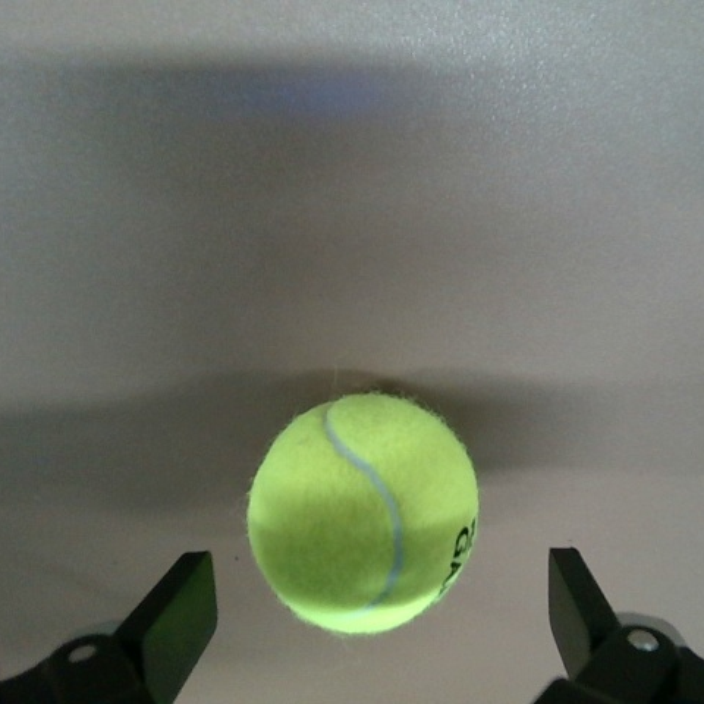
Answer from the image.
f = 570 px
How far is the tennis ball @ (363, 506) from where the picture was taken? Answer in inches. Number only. 6
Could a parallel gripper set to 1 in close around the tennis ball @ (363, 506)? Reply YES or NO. NO
